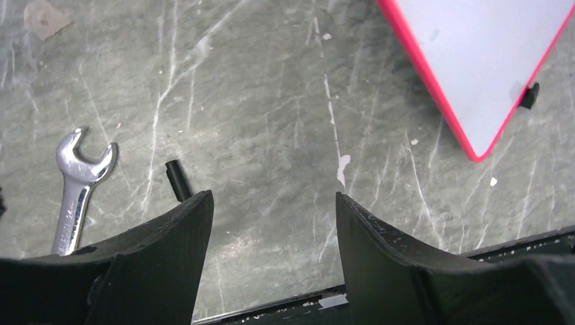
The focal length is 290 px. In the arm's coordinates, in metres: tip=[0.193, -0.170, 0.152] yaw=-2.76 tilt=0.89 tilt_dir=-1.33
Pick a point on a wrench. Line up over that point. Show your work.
Wrench: pixel (85, 174)
Spot straight below the gripper: (256, 180)
Gap right in the picture ≈ -0.154 m
Gap up in the picture ≈ 0.006 m
Picture right, in the arm's axes = (cos(yaw), sin(yaw)) = (cos(-2.76), sin(-2.76)) = (-0.928, -0.372)
Picture up, in the arm's axes = (-sin(yaw), cos(yaw)) = (0.372, -0.928)
Move = gap right * picture right + gap up * picture up = -0.154 * (-0.928, -0.372) + 0.006 * (0.372, -0.928) = (0.145, 0.052) m
New position = tip + move = (0.193, -0.170) + (0.145, 0.052) = (0.338, -0.118) m
Distance to move = sqrt(0.145^2 + 0.052^2) = 0.154 m
Lined up before the move (within 0.02 m)? 0.154 >= 0.02, so no
